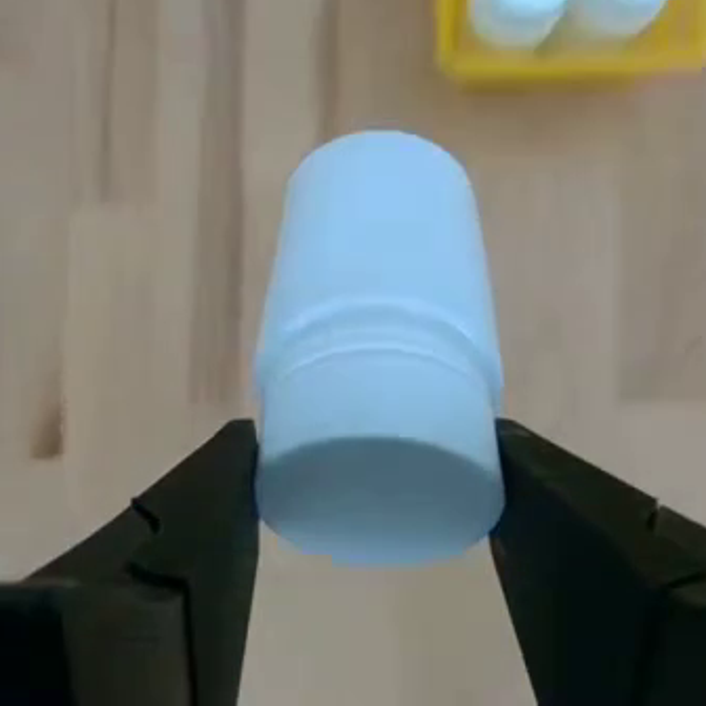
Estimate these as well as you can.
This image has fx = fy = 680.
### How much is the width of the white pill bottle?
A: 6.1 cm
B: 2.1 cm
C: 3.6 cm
C

